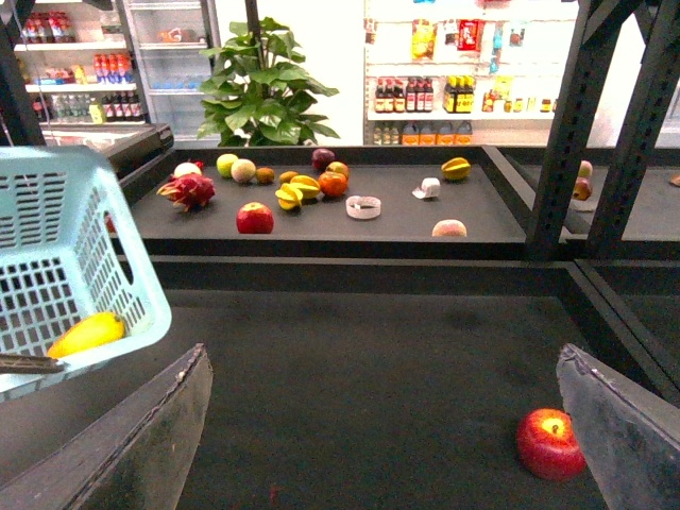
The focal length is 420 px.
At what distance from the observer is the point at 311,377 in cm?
66.3

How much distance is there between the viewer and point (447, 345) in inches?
28.39

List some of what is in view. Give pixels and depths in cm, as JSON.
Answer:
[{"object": "red apple", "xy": [551, 443], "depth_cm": 48.9}]

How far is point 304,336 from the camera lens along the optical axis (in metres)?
0.747

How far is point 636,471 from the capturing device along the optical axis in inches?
2.95

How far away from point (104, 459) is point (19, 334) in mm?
648

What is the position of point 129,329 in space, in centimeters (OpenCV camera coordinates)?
(-26.7, 8.8, 53.2)

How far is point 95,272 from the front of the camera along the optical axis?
23.01 inches

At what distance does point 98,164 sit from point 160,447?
0.570 m

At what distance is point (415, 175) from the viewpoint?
4.729 feet

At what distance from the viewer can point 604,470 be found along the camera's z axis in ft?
0.274

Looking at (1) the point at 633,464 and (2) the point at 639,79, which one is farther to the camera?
(2) the point at 639,79

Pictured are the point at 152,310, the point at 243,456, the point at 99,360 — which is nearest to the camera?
the point at 99,360

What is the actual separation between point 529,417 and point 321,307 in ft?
1.361

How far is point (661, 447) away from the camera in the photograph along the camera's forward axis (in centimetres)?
6.9

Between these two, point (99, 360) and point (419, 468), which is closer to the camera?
point (99, 360)

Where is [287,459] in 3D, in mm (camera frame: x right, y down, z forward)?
(-69, 258, 544)

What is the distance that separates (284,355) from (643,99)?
728 millimetres
